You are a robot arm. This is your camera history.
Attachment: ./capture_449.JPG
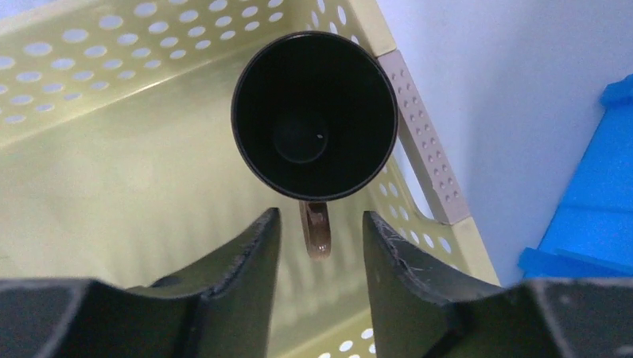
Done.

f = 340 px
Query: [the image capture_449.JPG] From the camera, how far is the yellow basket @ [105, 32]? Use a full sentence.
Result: From the lens, the yellow basket @ [105, 32] is about 0.145 meters away.
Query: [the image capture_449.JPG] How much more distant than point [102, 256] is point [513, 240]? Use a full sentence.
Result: The camera's distance to point [513, 240] is greater than its distance to point [102, 256] by 0.035 meters.
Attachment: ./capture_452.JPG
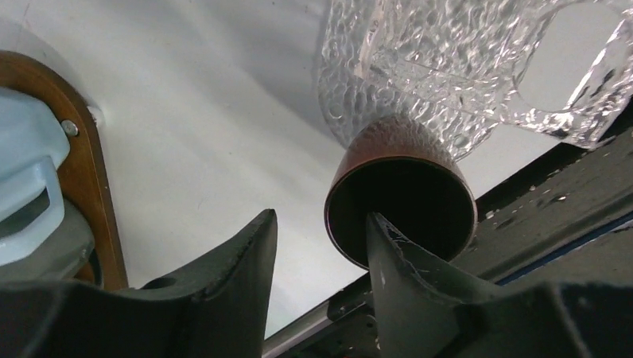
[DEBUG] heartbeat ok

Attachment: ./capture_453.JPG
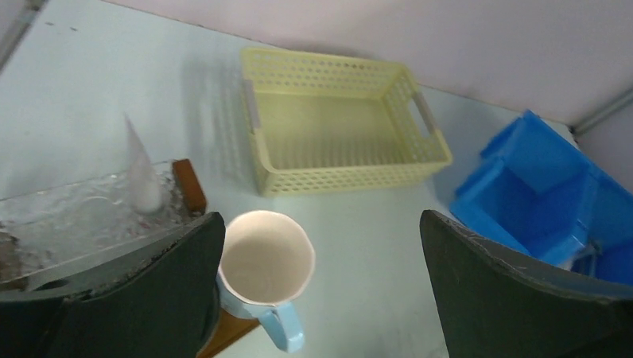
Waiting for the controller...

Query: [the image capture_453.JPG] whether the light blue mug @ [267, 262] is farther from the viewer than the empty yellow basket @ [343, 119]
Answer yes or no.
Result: no
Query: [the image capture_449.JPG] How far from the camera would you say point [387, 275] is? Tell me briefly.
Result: The distance between the lens and point [387, 275] is 0.084 meters.
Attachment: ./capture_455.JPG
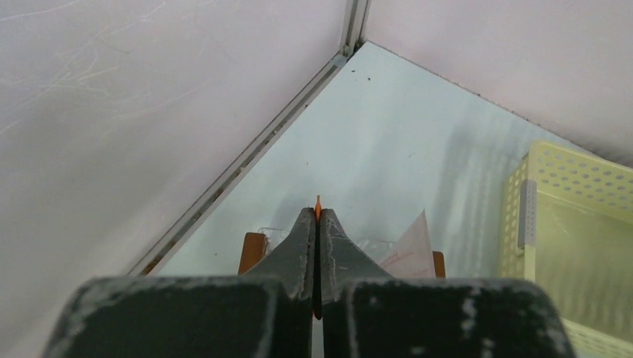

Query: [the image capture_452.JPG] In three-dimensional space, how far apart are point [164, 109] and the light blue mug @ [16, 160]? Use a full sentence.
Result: The actual distance between point [164, 109] and the light blue mug @ [16, 160] is close to 0.088 meters.
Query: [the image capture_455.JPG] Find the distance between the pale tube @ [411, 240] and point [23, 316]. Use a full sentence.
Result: The straight-line distance between the pale tube @ [411, 240] and point [23, 316] is 0.346 meters.
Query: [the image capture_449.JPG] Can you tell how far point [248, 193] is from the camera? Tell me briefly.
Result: In camera coordinates, point [248, 193] has a depth of 0.213 meters.
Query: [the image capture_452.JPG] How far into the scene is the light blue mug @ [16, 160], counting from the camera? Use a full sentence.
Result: The image puts the light blue mug @ [16, 160] at a depth of 0.196 meters.
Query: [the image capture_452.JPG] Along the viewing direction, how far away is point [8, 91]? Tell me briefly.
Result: Looking through the camera, point [8, 91] is about 0.215 meters away.
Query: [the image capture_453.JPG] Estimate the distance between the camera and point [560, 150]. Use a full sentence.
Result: The estimated depth of point [560, 150] from the camera is 0.596 meters.
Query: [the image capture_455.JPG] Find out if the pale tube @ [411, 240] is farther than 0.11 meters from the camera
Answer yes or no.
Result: yes
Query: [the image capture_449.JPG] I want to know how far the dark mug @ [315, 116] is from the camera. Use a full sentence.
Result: From where the picture was taken, the dark mug @ [315, 116] is about 0.198 meters away.
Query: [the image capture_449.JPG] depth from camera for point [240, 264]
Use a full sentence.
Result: The estimated depth of point [240, 264] from the camera is 0.087 meters.
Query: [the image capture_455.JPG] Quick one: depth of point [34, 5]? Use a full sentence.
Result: The estimated depth of point [34, 5] from the camera is 0.197 meters.
